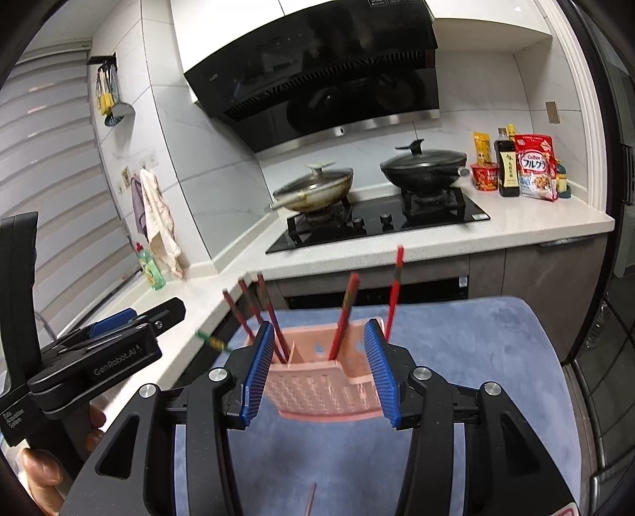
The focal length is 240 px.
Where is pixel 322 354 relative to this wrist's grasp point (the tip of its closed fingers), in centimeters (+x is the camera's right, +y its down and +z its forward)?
(0.3, 8.9, 20.8)

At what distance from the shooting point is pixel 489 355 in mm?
325

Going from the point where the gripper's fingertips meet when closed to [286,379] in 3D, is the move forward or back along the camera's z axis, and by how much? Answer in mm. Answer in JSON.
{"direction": "forward", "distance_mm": 157}

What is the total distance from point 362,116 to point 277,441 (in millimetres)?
1103

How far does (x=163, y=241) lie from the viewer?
2.514 ft

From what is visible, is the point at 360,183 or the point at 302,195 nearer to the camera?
the point at 302,195

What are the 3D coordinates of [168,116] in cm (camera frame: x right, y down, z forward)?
(-52.6, -52.3, 61.9)

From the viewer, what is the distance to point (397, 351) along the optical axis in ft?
0.306

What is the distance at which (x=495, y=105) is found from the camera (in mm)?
735

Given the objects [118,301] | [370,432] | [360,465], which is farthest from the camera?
[118,301]

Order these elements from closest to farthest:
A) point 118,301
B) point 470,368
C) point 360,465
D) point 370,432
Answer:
point 360,465
point 370,432
point 470,368
point 118,301

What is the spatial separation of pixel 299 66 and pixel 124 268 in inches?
42.46

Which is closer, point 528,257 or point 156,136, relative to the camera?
point 528,257

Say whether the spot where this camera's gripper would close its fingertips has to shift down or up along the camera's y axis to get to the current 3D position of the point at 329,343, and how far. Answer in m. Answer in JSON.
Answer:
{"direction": "down", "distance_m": 0.068}

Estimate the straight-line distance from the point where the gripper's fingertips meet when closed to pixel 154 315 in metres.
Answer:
0.113

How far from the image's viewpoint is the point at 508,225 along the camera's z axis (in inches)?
21.30

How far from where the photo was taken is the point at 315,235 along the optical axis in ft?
2.854

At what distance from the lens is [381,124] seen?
912 millimetres

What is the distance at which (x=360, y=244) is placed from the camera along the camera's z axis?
0.706 metres

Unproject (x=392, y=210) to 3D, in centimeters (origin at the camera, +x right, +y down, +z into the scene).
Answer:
(27.0, -20.7, 86.7)

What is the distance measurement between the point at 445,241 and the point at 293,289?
1.581 ft

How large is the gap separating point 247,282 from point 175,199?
0.390m

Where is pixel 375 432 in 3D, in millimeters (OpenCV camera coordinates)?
(80, 236, 287)

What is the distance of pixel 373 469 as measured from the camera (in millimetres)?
236

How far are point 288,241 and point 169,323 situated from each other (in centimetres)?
75.8

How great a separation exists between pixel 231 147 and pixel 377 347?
1.127 meters

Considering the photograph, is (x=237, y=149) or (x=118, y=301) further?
(x=237, y=149)
